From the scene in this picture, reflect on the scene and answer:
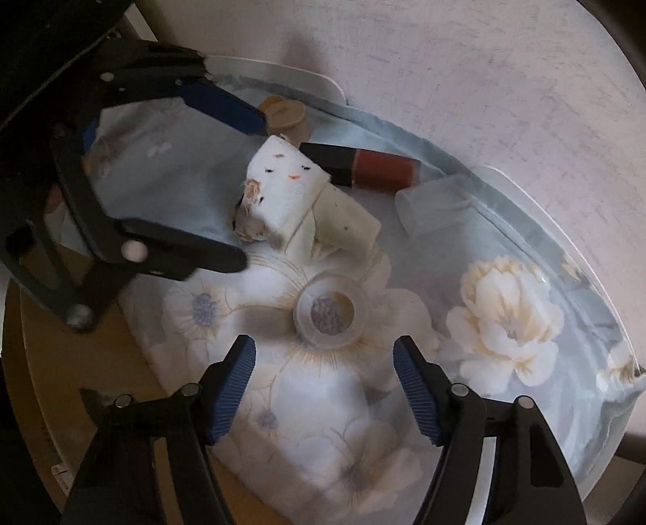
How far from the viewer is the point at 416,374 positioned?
0.081 meters

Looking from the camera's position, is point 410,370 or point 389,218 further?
point 389,218

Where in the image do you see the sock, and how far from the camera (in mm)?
(283, 194), 125 mm

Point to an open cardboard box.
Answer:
(61, 364)

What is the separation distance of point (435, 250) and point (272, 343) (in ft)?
0.348

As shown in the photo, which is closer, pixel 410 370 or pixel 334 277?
pixel 410 370

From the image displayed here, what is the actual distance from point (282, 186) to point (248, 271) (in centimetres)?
5.4

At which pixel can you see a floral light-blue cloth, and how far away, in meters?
(505,323), 0.113 meters

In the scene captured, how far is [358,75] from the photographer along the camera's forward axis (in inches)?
4.82

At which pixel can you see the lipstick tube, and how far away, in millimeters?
(372, 168), 141 millimeters

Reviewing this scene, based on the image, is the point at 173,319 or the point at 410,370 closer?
the point at 410,370

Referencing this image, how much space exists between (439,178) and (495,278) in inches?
2.77

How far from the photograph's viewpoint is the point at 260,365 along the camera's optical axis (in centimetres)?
13.0

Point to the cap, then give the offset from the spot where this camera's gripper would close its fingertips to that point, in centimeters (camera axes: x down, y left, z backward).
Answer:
[287, 117], offset (-15.1, 2.7, -2.6)

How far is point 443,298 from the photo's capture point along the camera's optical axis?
123 millimetres

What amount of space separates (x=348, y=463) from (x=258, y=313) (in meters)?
0.102

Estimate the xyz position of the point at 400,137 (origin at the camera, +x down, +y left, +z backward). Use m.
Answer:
(-0.093, -0.054, -0.145)

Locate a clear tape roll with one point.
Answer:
(329, 315)

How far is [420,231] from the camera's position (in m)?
0.133

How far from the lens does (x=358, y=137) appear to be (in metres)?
0.157

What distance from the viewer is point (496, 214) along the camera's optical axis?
4.94 inches

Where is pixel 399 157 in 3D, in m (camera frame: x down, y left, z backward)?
(-0.074, -0.049, -0.141)

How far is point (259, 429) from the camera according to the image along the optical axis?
0.120m
